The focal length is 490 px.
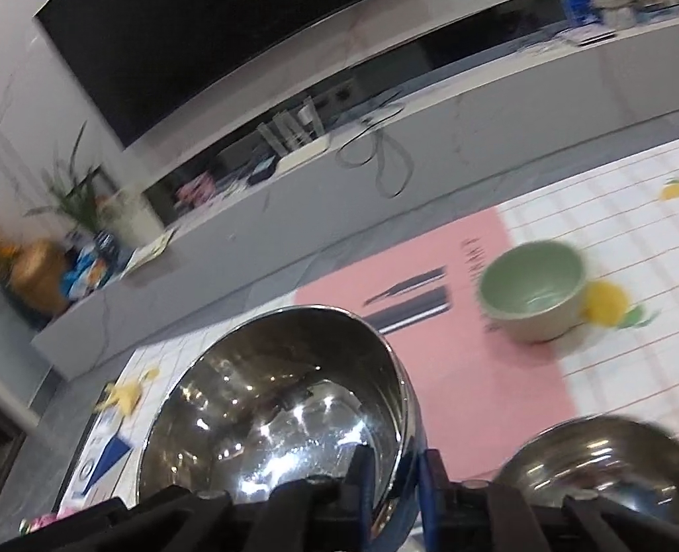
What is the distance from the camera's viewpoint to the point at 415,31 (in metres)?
1.542

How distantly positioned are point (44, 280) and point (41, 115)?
73.9 centimetres

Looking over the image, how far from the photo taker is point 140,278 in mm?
1881

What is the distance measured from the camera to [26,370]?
222.7 centimetres

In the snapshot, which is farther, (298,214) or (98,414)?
(298,214)

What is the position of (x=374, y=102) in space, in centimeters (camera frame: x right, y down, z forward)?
(11.3, -62.4, 170.5)

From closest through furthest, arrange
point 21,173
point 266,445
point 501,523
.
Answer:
point 501,523 → point 266,445 → point 21,173

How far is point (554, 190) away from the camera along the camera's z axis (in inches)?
21.99

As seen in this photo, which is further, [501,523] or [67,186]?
[67,186]

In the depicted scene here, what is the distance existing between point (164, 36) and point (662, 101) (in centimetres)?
166.8

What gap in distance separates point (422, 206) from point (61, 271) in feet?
5.377

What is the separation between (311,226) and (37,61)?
1.373m

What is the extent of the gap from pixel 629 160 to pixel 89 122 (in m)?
1.932

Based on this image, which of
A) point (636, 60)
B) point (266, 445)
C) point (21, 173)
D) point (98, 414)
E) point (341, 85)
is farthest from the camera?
point (21, 173)

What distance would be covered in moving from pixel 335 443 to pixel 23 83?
220.5cm

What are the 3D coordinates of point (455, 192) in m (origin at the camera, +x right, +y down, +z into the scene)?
(0.374, -0.278, 1.582)

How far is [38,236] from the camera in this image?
2.113 m

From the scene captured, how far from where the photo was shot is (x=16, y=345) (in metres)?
2.201

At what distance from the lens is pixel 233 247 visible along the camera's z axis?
177.7cm

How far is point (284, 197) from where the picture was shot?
1.650 m

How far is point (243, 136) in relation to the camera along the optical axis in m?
1.816

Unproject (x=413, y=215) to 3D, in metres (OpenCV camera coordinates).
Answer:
(0.240, -0.201, 1.608)

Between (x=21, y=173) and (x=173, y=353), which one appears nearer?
(x=173, y=353)
